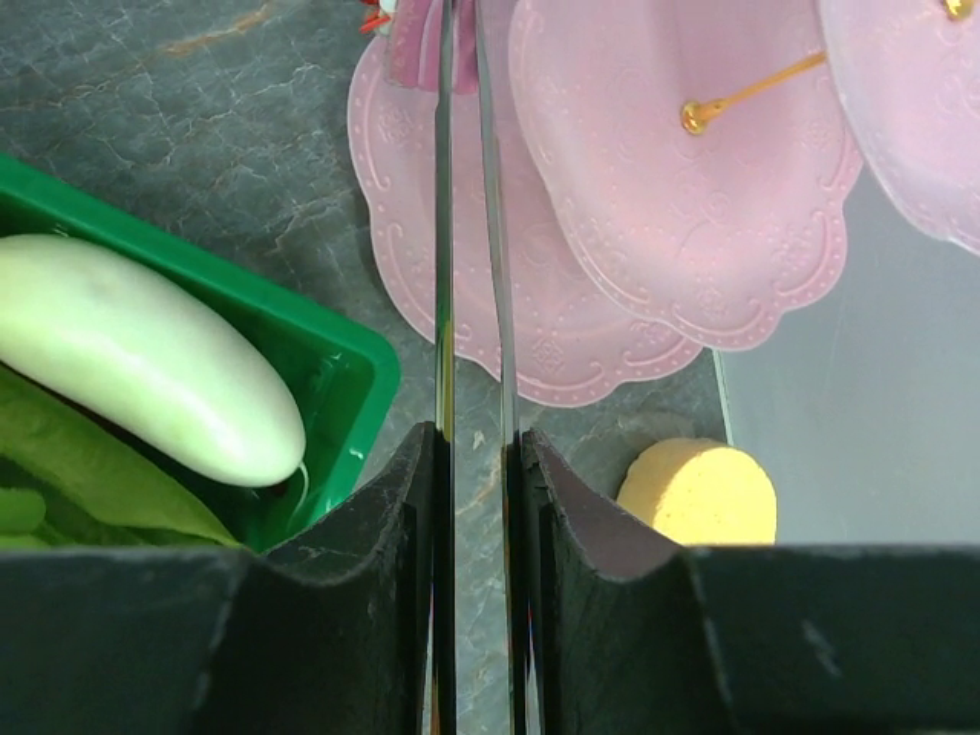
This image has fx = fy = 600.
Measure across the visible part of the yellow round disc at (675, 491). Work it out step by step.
True span ≈ 10.2 cm
Endpoints: (620, 491), (774, 491)
Apparent span = 774 − 620 = 154 px
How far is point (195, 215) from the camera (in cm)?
27.5
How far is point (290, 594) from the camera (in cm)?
4.2
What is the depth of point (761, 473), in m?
0.382
